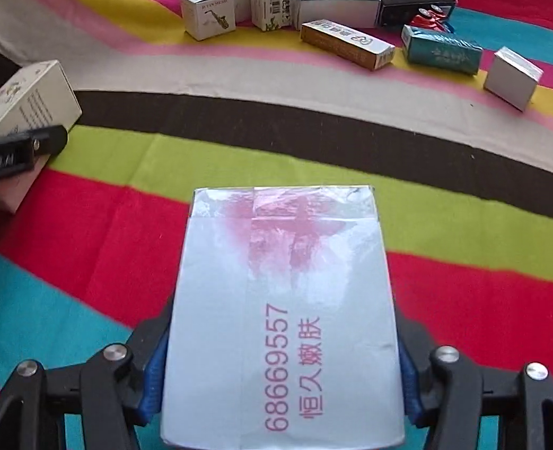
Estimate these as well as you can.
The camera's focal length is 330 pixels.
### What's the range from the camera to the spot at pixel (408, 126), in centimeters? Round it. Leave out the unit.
17

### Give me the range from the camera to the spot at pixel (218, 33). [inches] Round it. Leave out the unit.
10

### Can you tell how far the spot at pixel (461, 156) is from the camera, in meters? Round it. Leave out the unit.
0.15

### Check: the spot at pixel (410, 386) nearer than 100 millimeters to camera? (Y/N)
Y.

